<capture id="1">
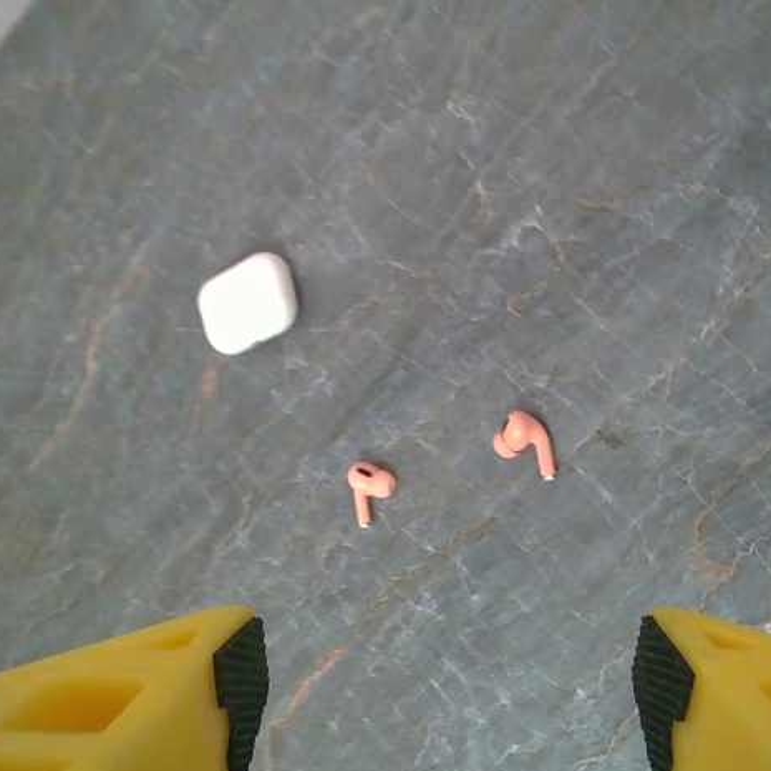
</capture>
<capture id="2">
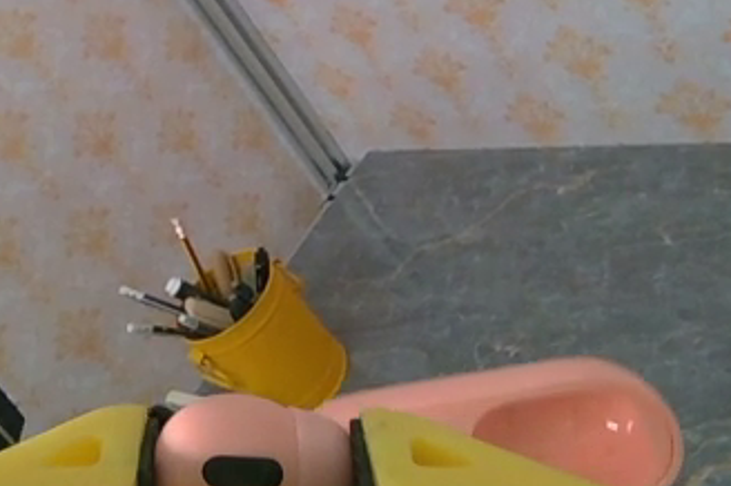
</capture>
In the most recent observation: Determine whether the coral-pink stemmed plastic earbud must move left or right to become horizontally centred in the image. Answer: right
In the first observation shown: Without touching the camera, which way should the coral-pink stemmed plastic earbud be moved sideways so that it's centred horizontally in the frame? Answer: left
